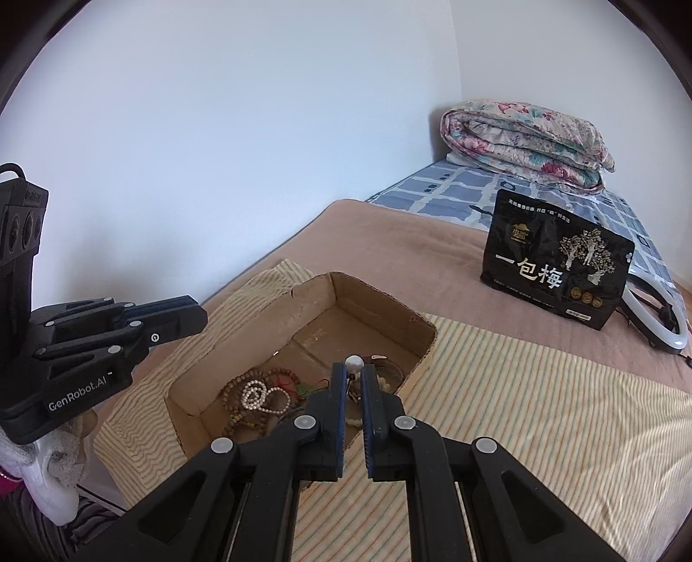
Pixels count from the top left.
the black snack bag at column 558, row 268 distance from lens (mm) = 291
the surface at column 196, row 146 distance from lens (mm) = 322
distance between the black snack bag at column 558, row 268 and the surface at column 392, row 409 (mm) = 358
